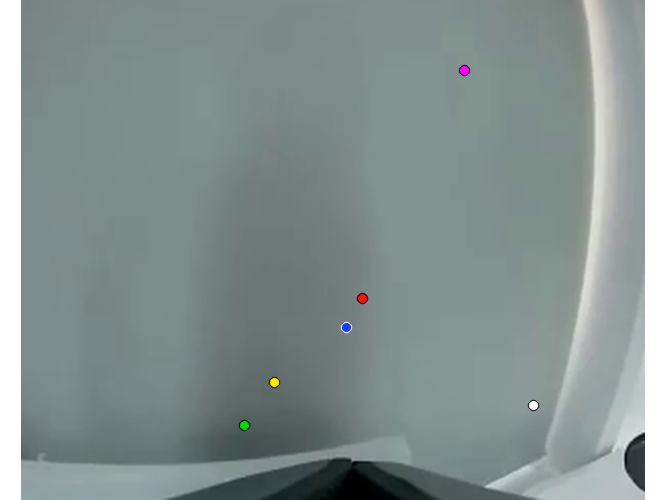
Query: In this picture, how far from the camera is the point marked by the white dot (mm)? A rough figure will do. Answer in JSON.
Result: {"value_mm": 688}
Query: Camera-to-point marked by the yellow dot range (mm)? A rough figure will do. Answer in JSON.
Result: {"value_mm": 425}
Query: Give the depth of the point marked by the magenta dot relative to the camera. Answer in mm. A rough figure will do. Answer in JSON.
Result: {"value_mm": 540}
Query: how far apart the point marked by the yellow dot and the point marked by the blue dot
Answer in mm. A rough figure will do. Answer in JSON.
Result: {"value_mm": 139}
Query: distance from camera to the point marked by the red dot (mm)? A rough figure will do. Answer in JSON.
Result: {"value_mm": 475}
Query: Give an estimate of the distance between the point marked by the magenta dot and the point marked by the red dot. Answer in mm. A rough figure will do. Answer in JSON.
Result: {"value_mm": 475}
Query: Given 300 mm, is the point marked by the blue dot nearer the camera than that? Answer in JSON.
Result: {"value": false}
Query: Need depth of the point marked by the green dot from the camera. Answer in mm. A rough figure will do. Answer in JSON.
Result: {"value_mm": 408}
